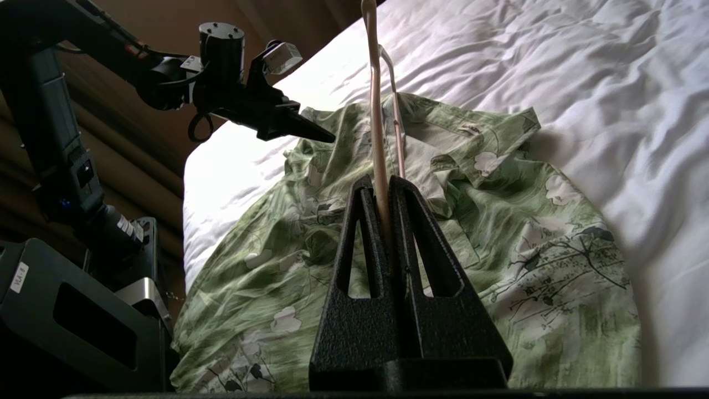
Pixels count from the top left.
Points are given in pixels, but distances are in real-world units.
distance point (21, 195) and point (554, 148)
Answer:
1808 mm.
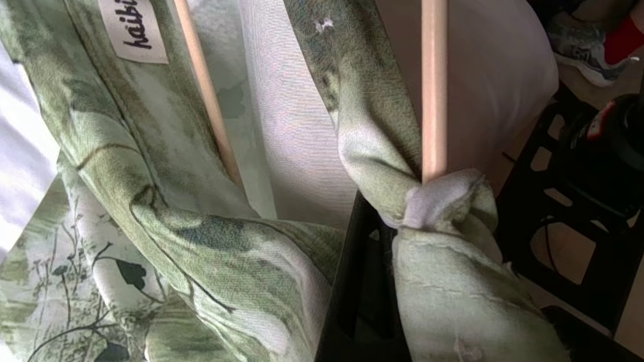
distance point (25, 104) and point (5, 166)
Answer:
45 mm.
